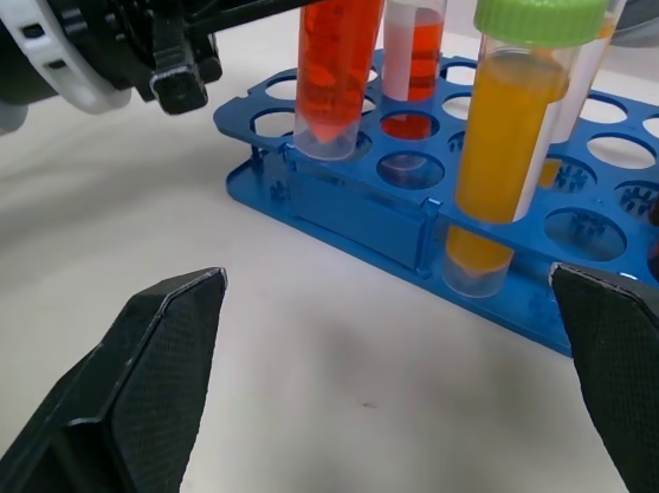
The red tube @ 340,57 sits 0.176m from the camera.
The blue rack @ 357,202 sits 0.205m from the camera.
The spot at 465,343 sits 0.180m from the camera.
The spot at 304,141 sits 0.204m from the camera.
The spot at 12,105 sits 0.163m from the camera.
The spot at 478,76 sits 0.152m from the camera.
